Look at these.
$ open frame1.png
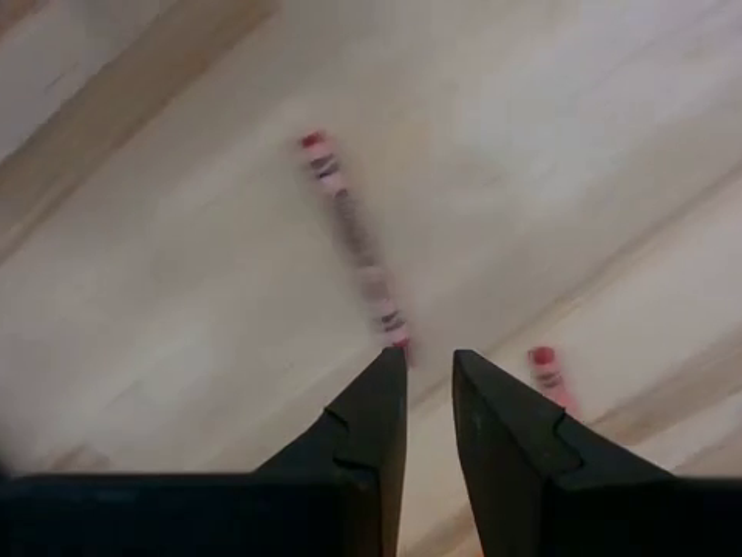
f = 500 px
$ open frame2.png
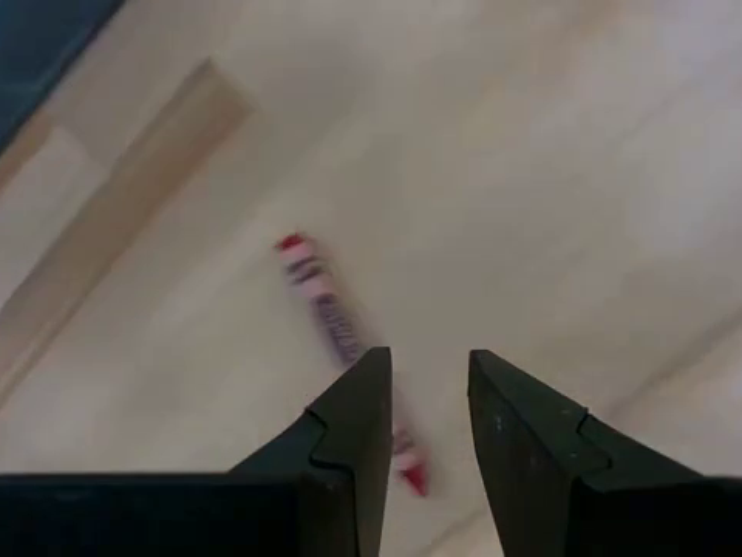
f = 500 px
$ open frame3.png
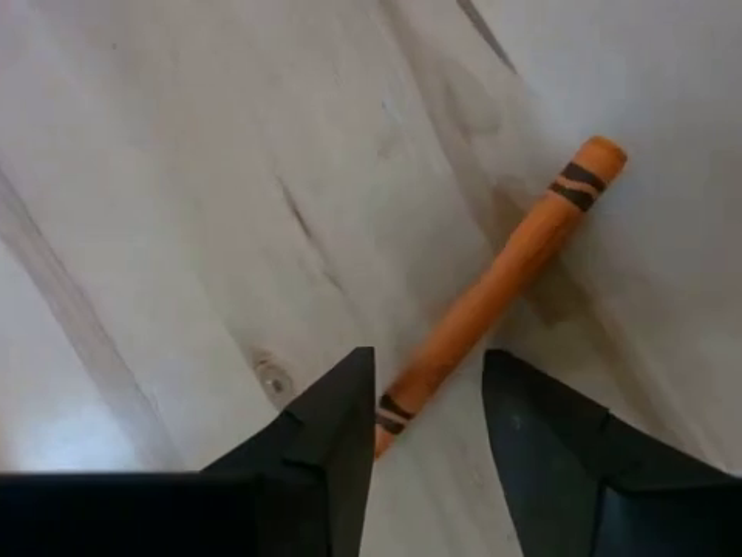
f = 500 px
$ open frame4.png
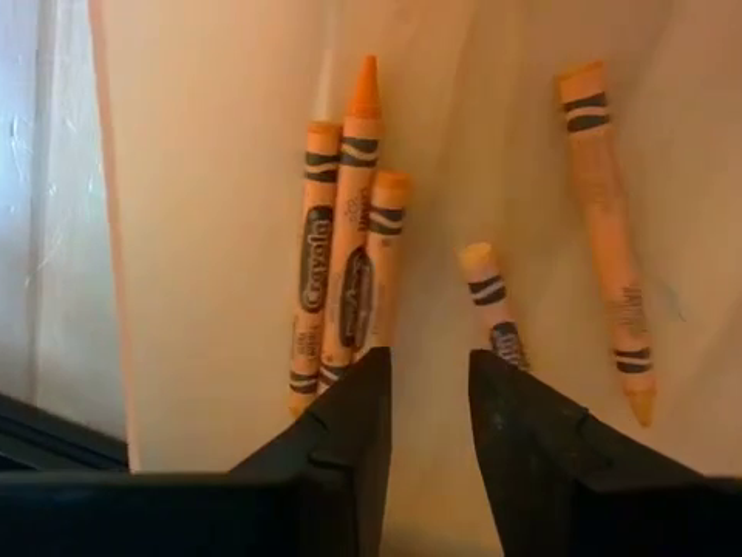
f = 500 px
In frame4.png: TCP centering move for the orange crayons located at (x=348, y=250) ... Left by 0.020 m and up by 0.020 m
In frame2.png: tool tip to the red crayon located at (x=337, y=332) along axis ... 0.048 m
